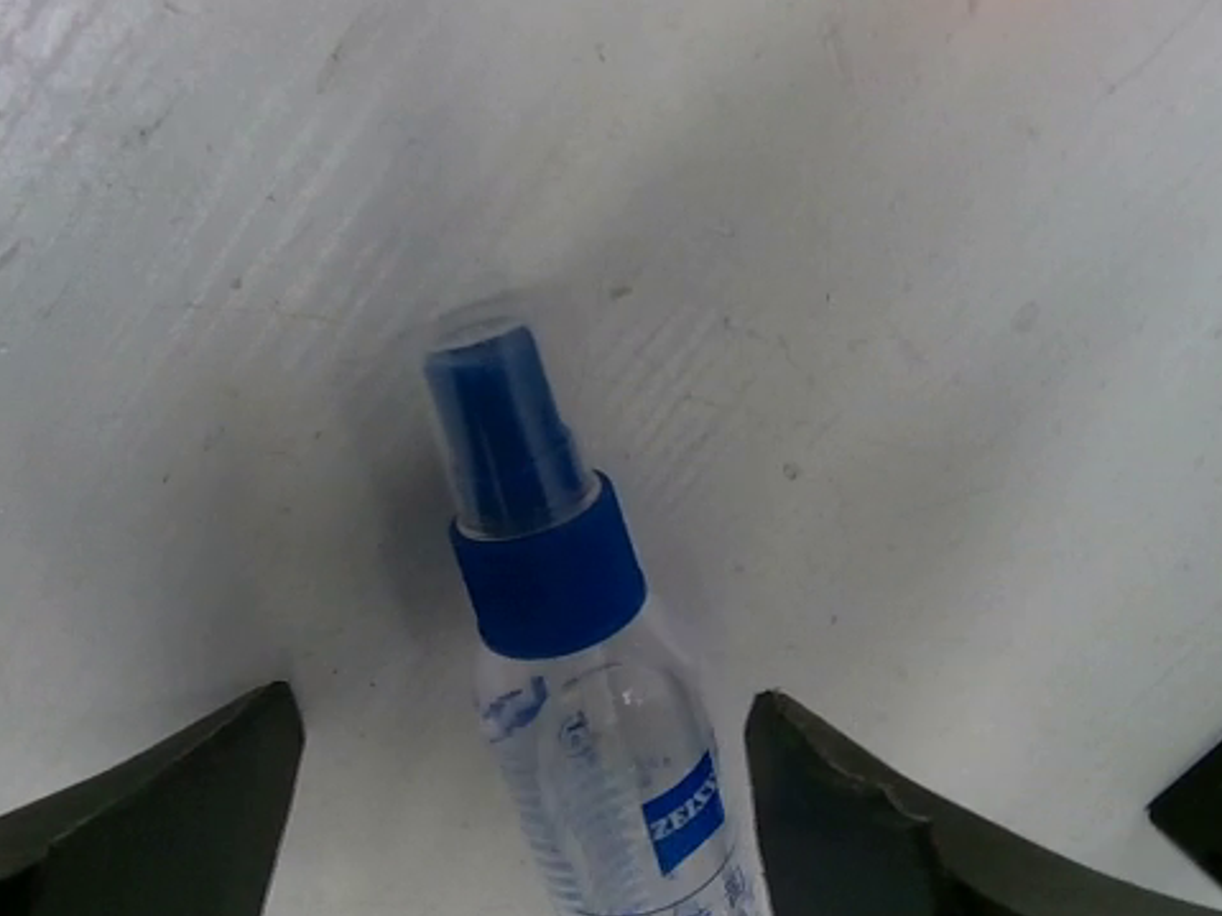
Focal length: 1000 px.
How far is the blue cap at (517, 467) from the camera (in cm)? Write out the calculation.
Real size ≈ 4.4 cm
Endpoints: (473, 328), (576, 652)
Size in the image = √((576 - 473)² + (652 - 328)²) = 340 px
Depth = focal length × real size / size in the image = 1000 × 4.4 / 340 = 12.9 cm
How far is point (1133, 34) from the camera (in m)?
0.13
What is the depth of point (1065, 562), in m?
0.17
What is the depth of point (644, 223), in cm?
12.8
